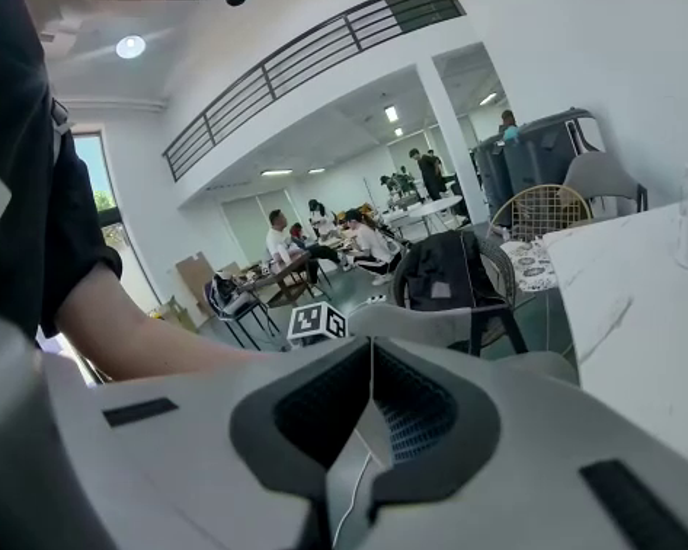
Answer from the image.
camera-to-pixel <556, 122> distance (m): 0.74
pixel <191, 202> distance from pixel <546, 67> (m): 6.33
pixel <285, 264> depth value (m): 2.30
